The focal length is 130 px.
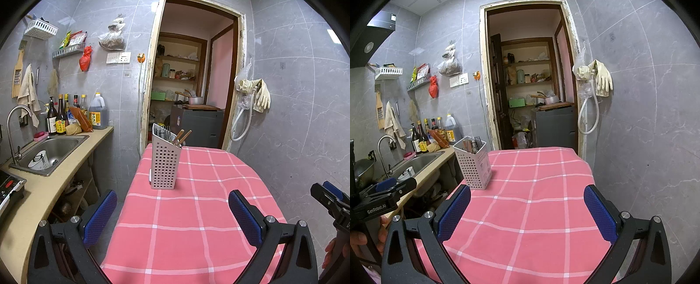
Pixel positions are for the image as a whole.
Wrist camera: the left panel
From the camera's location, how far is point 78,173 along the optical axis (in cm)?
83.9

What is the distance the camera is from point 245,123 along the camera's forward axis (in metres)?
0.992

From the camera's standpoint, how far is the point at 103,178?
1.070 meters

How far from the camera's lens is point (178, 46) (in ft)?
5.850

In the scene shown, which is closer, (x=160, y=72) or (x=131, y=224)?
(x=131, y=224)

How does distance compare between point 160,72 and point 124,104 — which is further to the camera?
point 160,72

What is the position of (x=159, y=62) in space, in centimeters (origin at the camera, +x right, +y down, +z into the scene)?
(-22.1, -146.8, 183.7)

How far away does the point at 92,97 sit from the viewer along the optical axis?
788mm

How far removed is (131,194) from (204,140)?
1.260 metres

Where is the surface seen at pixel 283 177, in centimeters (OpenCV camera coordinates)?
(69.1, 15.6, 62.0)

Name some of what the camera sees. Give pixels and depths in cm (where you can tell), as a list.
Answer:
- grey cabinet (197, 124): 139.7 cm
- white perforated utensil holder (164, 164): 35.5 cm
- steel sink (52, 151)
- tap (9, 129)
- doorway (195, 87): 209.5 cm
- pink checked tablecloth (197, 218): 28.9 cm

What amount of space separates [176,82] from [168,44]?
2.374 feet

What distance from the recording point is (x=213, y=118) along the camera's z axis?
4.621 feet

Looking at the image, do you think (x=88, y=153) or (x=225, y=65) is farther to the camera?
(x=225, y=65)

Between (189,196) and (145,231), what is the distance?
17.1 centimetres

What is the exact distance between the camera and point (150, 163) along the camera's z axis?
20.46 inches

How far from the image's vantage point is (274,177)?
697 mm

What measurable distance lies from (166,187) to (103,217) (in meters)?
0.318
